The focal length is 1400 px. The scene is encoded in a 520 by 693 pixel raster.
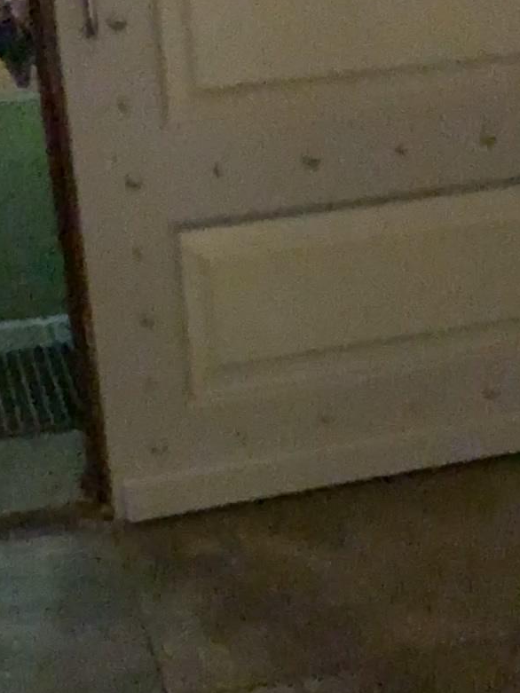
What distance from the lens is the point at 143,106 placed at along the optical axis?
9.28 ft

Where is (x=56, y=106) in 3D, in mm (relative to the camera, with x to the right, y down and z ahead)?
(-403, -477, 2808)

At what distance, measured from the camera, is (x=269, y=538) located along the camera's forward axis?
296 cm

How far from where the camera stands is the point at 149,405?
3.03 metres

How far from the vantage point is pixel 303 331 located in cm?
307

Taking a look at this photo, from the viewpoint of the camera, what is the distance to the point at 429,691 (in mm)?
2379

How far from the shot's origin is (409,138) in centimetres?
299

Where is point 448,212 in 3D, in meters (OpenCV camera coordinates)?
(0.41, -0.29, 3.07)

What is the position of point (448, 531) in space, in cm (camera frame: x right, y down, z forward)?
(40, 39, 293)

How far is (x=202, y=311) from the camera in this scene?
301cm

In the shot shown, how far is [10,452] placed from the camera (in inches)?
136

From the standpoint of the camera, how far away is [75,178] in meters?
2.84
